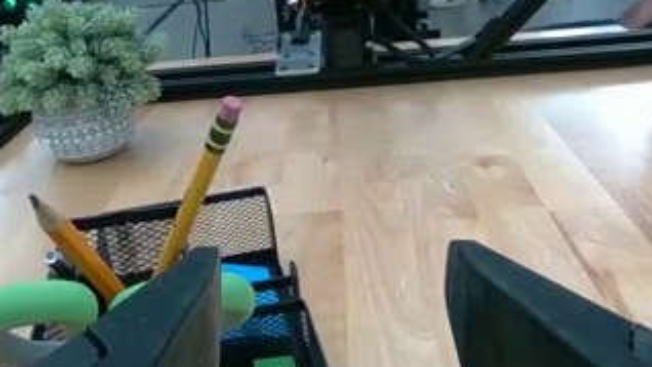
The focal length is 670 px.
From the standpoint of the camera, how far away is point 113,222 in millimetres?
397

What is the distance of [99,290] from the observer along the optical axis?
7.43 inches

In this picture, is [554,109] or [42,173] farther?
[554,109]

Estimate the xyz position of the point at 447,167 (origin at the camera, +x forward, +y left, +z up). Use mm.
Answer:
(548, -97, 14)

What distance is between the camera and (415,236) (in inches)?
17.92

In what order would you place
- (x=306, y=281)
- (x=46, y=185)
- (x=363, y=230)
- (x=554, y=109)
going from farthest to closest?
(x=554, y=109) → (x=46, y=185) → (x=363, y=230) → (x=306, y=281)

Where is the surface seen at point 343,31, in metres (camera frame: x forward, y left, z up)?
(0.739, -0.018, 0.170)

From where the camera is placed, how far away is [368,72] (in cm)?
74.8

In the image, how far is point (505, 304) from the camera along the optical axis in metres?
0.086

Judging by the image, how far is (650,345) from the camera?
73mm

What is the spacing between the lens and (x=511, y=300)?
85 millimetres

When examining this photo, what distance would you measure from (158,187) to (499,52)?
431 mm

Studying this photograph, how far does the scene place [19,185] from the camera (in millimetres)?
576

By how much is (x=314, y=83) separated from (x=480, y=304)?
671mm

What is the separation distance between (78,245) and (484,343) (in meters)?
0.136

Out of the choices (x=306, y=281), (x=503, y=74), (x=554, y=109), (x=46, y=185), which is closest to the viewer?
(x=306, y=281)

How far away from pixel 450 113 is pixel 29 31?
0.398m

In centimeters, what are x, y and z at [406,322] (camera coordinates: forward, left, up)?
(37.3, -4.3, -7.6)

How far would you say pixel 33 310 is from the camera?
0.490ft

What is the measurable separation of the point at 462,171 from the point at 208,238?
223 millimetres

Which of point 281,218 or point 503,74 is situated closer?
point 281,218

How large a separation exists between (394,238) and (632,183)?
185mm
